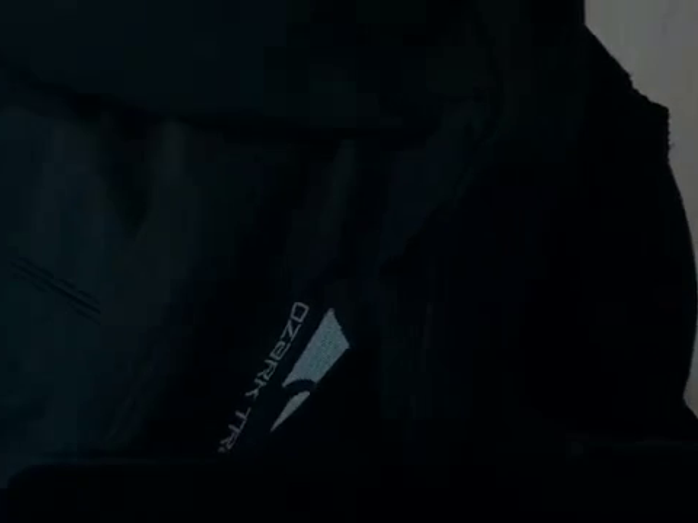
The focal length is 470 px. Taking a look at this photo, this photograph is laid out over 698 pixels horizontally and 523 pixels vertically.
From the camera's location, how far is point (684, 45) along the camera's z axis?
0.147 metres

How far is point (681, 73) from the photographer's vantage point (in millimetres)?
146

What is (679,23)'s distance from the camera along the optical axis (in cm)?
14.9

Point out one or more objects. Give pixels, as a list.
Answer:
- small white logo tag [295, 375]

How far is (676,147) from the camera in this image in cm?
14.3

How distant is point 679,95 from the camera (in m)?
0.145

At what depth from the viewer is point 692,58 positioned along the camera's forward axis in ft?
0.478
